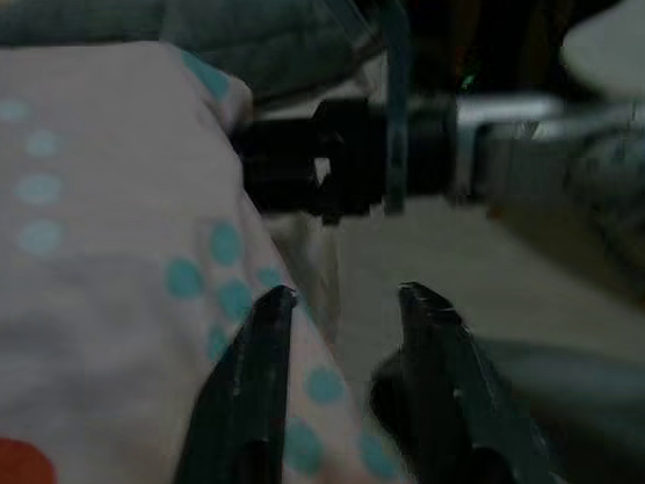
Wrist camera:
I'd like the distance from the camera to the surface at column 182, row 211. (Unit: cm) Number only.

16.5

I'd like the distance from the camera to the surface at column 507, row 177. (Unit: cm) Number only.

24.4

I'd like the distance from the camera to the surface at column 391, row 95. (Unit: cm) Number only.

23.9

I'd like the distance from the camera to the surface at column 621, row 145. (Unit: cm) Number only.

22.1

